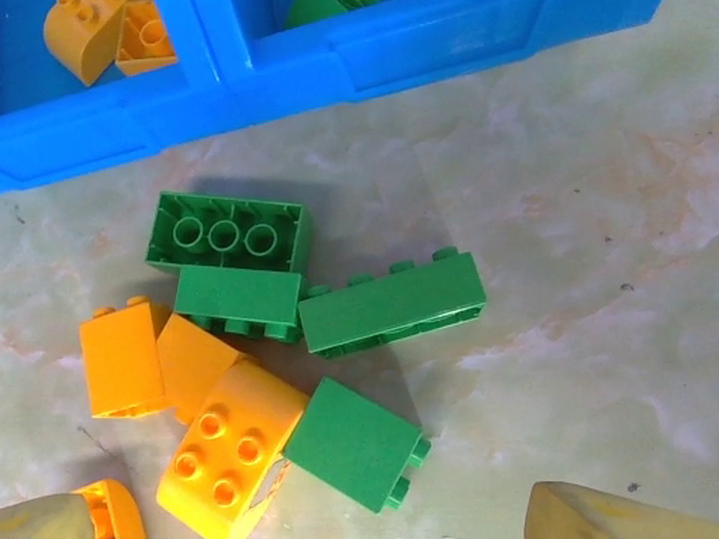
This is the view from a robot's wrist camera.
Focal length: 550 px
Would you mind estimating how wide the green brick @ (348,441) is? 3.9 cm.
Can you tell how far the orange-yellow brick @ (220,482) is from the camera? 18.1 cm.
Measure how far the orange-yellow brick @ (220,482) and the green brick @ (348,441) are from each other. 4.5 cm.
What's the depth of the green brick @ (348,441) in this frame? 18.5 cm.
